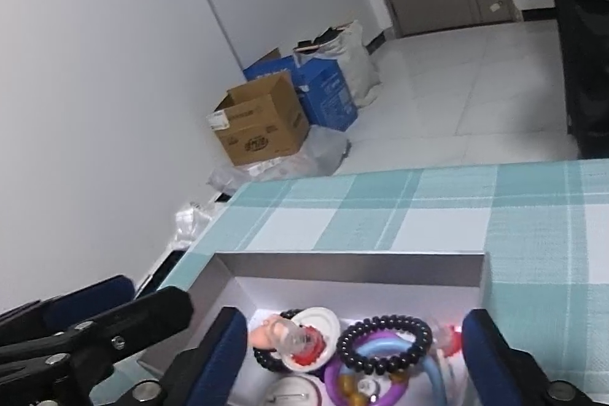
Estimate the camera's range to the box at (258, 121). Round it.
approx. 1.1m

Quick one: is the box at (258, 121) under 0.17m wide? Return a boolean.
false

